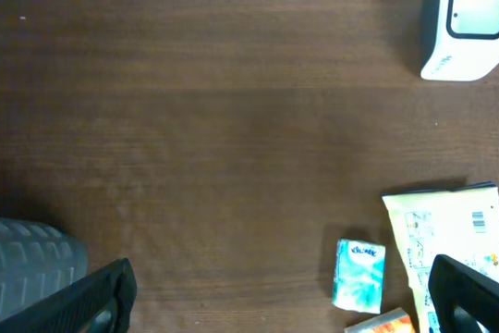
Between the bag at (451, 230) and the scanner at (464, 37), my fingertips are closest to the bag.
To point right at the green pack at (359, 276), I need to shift 8.6 centimetres right and 18.9 centimetres down.
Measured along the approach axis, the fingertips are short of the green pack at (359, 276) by 18.1 centimetres.
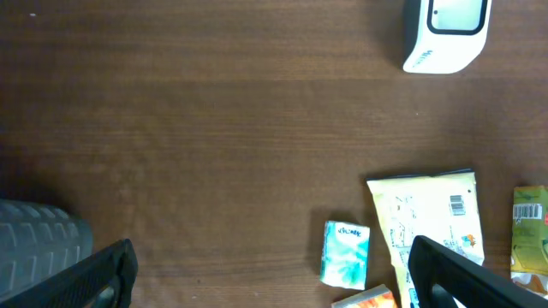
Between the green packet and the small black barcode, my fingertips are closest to the small black barcode.
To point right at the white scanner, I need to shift 21.9 centimetres right and 5.0 centimetres up.
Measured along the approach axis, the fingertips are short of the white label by 21.2 centimetres.
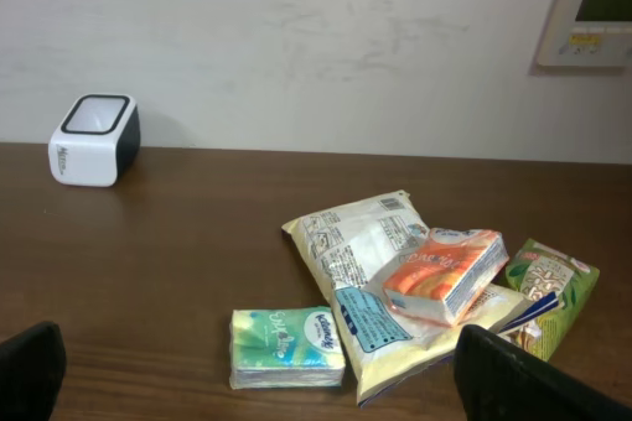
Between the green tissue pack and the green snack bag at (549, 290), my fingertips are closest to the green tissue pack.
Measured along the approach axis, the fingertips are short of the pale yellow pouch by 20.0 centimetres.
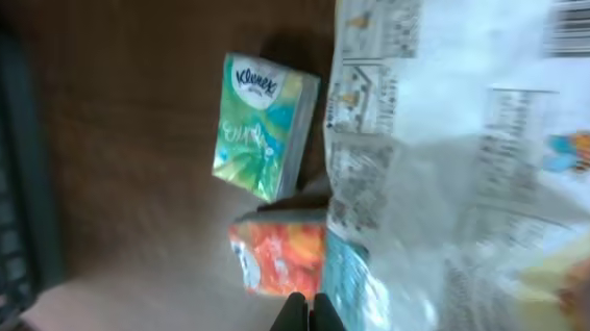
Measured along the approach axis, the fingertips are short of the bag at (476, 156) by 5.1 centimetres.
